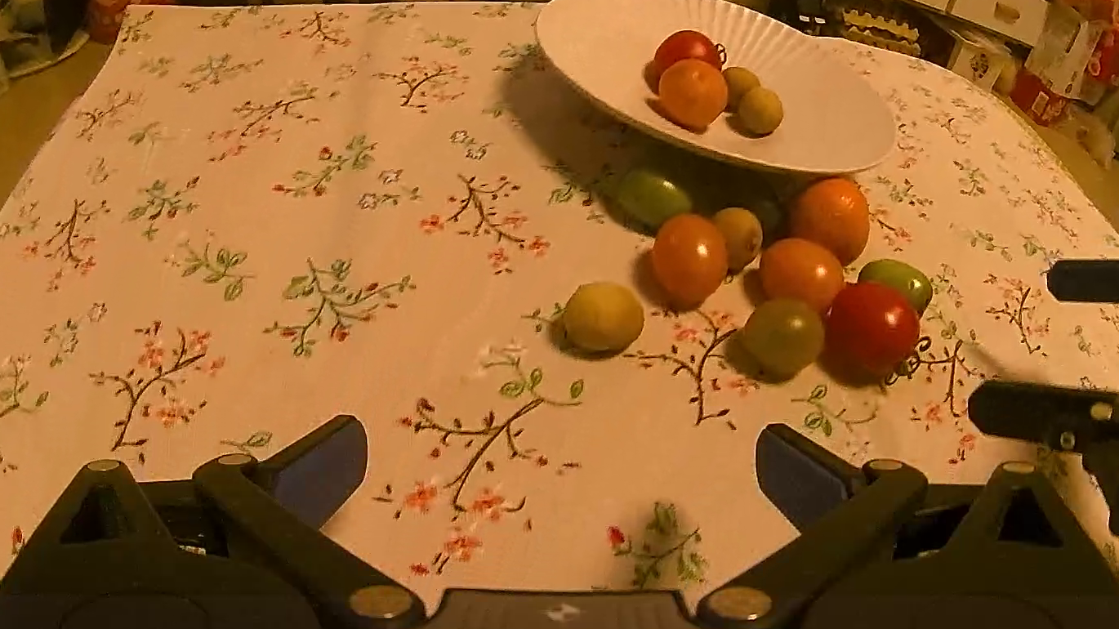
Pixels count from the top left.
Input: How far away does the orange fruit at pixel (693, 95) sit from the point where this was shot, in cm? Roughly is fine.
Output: Approximately 30 cm.
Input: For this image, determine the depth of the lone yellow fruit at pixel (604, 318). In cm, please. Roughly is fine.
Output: Approximately 20 cm.
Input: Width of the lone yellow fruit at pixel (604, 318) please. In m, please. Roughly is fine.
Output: Approximately 0.03 m.
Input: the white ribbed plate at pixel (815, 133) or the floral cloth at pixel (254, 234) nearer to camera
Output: The floral cloth.
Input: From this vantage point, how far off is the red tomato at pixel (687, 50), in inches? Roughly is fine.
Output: Approximately 13 in.
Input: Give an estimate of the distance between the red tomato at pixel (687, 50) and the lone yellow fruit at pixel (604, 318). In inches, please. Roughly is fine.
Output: Approximately 8 in.
